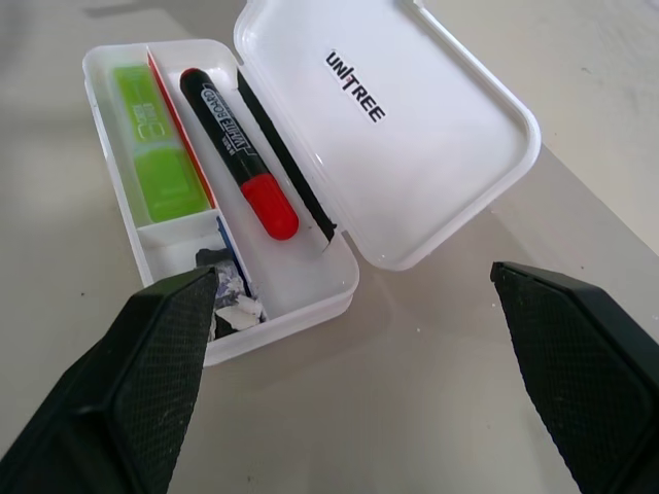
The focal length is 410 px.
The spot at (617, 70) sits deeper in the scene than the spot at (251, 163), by 16.9 centimetres.
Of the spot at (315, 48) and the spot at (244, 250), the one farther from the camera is the spot at (315, 48).
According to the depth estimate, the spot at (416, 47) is 17.8 centimetres from the camera.
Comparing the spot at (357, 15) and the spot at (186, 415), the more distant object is the spot at (357, 15).
